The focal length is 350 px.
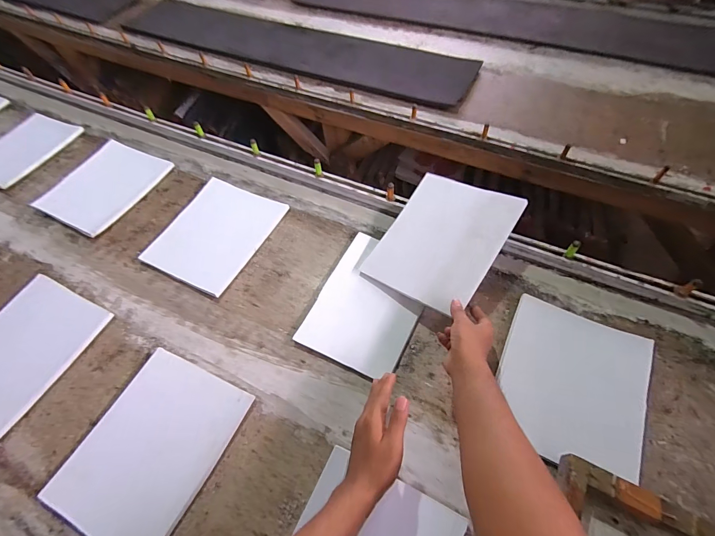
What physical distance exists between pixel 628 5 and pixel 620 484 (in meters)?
1.522

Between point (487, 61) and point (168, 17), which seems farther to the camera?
point (168, 17)

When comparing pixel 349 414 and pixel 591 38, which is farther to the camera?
pixel 591 38

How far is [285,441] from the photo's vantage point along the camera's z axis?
572 mm

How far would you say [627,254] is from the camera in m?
1.124

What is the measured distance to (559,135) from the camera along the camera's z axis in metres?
0.976

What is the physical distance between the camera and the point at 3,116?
3.407 ft

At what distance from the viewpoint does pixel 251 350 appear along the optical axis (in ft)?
2.171

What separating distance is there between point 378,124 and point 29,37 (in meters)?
1.555

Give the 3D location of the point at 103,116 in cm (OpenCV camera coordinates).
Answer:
(-74.2, -44.2, 103.2)

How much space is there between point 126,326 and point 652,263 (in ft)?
4.609

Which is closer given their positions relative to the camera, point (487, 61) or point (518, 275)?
point (518, 275)

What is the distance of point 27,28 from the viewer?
143.3cm

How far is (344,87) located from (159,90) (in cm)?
107.5

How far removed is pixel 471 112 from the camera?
1048 millimetres

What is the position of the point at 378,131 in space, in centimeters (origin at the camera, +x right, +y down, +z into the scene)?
(6.6, -42.4, 110.1)

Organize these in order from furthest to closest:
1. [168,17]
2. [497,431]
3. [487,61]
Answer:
1. [168,17]
2. [487,61]
3. [497,431]

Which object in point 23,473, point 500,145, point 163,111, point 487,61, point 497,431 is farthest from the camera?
point 163,111

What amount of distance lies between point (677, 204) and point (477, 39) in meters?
0.821

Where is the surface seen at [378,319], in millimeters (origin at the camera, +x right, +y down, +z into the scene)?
(40, 96, 657)

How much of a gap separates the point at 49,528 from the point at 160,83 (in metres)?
1.755

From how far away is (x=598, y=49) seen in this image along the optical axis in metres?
1.162

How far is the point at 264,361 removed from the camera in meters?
0.648
